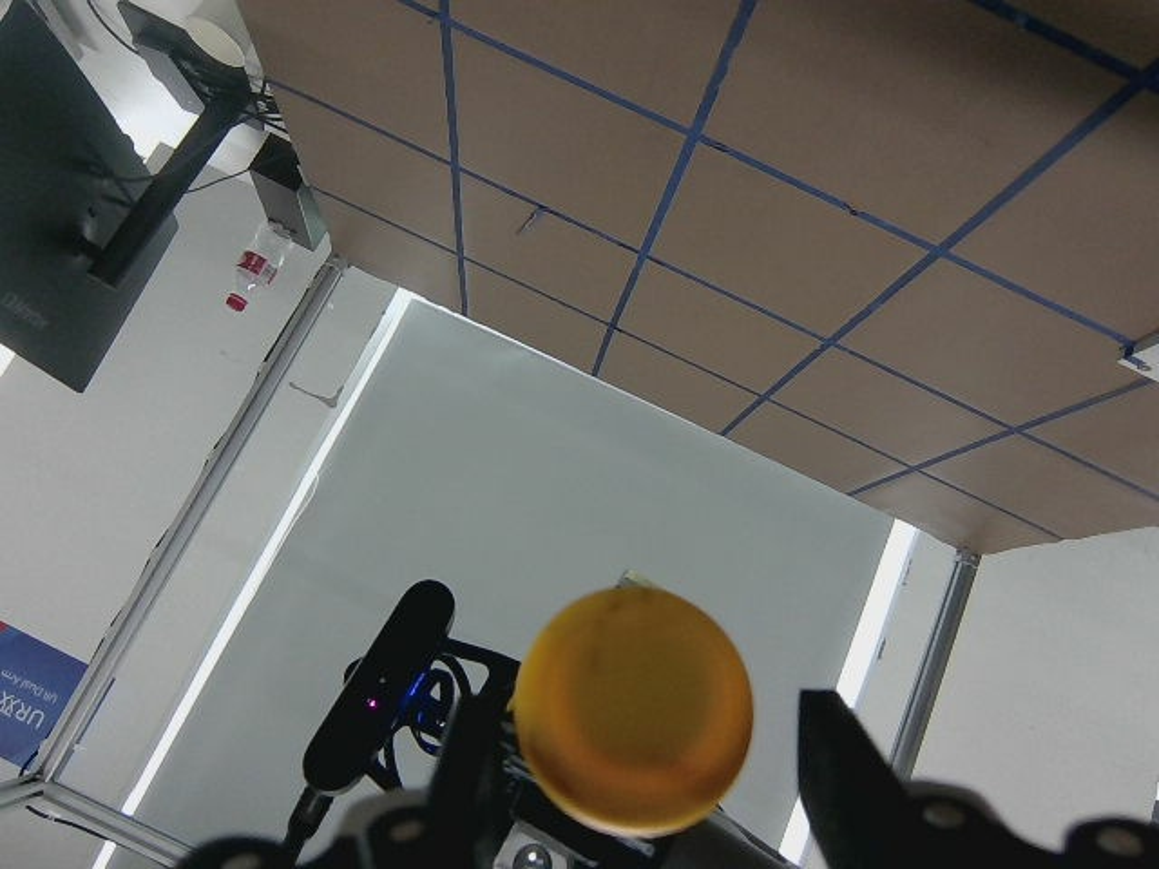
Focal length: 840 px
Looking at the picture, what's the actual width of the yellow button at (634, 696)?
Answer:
~48 mm.
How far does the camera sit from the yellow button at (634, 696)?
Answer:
~168 mm.
